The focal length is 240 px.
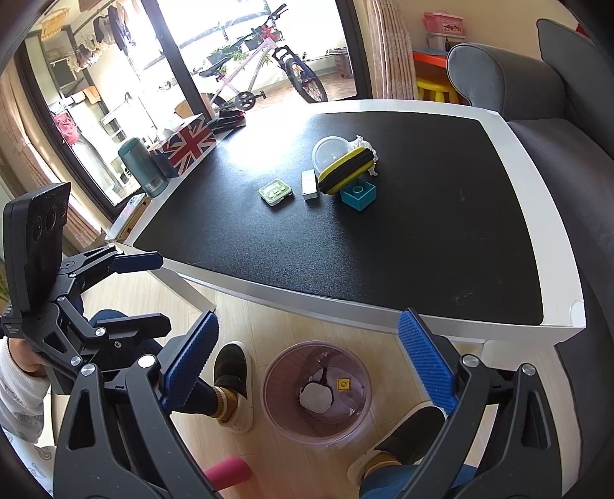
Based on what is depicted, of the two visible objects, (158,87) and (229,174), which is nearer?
(229,174)

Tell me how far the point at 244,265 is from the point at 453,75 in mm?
761

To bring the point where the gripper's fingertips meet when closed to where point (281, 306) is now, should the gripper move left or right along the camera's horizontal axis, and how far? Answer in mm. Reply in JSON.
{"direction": "left", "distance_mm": 29}

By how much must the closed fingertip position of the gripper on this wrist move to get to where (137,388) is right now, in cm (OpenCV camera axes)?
(-5.5, 0.8, -7.8)

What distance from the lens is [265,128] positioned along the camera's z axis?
534 mm

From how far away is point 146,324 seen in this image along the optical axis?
11.8 cm

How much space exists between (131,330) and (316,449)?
0.586 metres

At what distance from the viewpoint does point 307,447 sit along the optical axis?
0.451m

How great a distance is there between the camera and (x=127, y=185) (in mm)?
2021

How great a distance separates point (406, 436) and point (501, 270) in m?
0.444

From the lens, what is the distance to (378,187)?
0.296 m

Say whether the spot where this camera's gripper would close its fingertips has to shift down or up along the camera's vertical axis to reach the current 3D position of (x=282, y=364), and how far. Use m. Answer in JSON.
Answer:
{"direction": "down", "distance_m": 0.200}

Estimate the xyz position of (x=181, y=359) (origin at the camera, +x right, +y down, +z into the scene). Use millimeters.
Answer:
(-47, 42, 73)

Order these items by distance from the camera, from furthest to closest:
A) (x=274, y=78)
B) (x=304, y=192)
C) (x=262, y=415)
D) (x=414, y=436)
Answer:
(x=274, y=78)
(x=262, y=415)
(x=414, y=436)
(x=304, y=192)

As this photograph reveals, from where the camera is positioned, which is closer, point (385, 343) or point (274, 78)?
point (385, 343)

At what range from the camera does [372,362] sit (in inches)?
22.08

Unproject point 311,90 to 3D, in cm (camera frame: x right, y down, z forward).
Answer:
(3.6, -121.1, 152.0)

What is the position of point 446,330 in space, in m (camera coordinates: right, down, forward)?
(0.128, 0.075, 0.181)

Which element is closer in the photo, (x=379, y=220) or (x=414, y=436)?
(x=379, y=220)

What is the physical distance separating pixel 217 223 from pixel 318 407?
49.0 cm

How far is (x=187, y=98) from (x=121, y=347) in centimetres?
151.0

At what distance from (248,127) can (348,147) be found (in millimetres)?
404

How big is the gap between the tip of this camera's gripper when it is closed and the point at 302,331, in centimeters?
57.6

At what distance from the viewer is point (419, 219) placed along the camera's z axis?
24.8cm

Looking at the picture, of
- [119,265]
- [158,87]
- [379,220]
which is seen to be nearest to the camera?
[119,265]

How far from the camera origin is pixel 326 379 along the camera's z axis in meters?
0.550

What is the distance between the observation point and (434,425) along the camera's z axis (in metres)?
0.375
